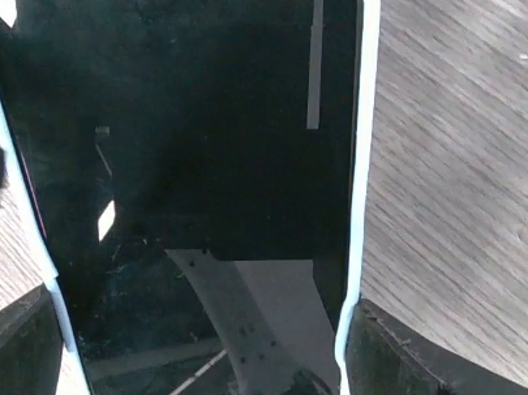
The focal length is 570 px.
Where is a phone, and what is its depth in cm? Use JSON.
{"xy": [174, 44], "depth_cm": 10.2}
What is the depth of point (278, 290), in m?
0.13
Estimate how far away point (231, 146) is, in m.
0.11
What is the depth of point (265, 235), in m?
0.12
